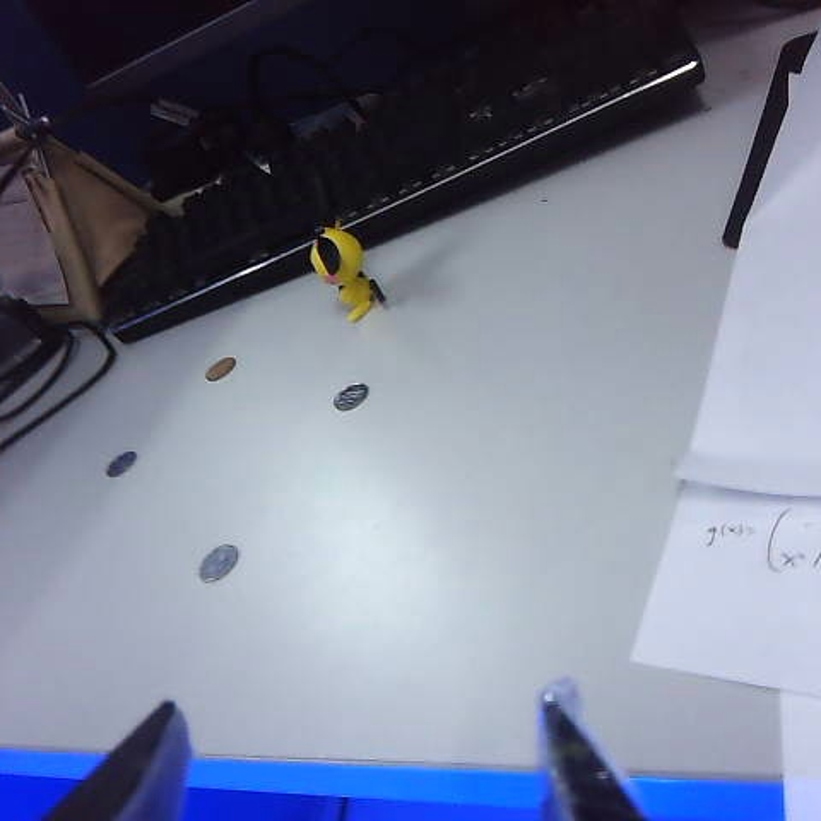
The yellow doll lies roughly 0.35m from the fingertips.
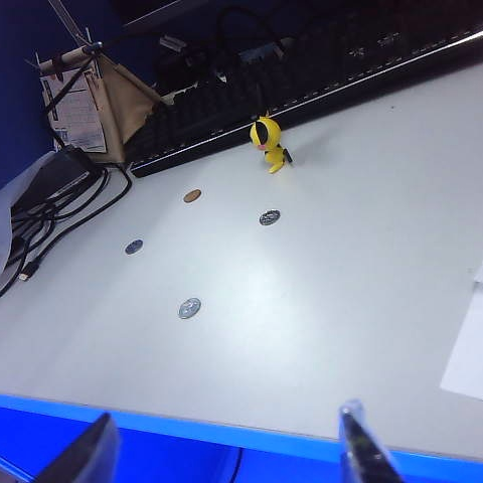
The yellow doll lies roughly 0.35m from the fingertips.
